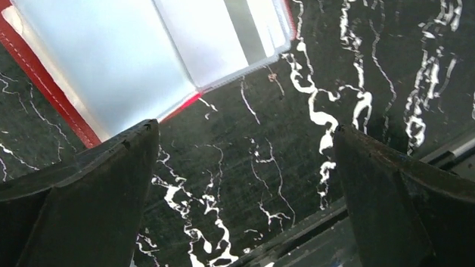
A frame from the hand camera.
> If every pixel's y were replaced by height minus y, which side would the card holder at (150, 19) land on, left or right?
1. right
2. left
2
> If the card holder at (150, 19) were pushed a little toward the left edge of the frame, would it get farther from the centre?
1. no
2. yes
2
